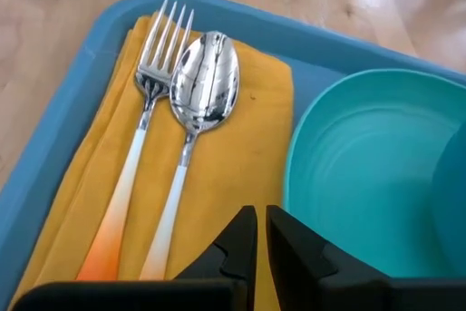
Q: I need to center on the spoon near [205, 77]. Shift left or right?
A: Hmm, left.
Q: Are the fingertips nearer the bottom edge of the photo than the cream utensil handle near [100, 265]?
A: No.
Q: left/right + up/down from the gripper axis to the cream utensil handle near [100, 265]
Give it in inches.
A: You'd move 2.6 in to the left and 1.1 in down.
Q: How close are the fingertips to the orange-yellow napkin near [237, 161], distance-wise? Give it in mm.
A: Roughly 64 mm.
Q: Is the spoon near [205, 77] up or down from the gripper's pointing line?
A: For pointing at the spoon near [205, 77], the required vertical shift in the end effector's frame is up.
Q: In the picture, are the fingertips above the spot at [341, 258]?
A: Yes.
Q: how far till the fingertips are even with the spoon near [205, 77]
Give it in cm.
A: That'd be 8.1 cm.
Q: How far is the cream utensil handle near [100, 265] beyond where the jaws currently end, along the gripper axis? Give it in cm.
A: 0.6 cm.
